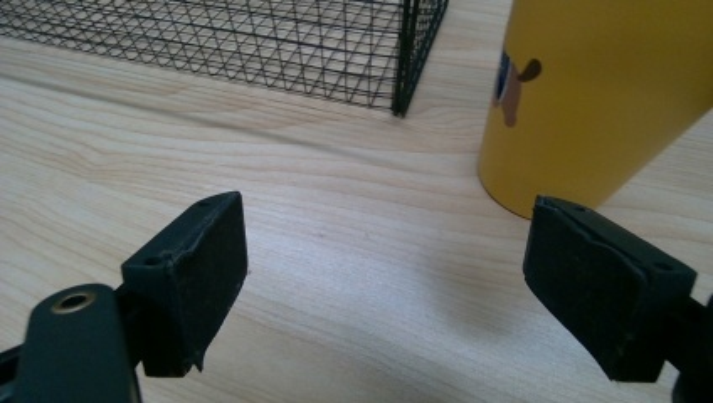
- yellow cup (x, y): <597, 101>
- sensor-to-spot at <453, 217> distance: 16.9 cm
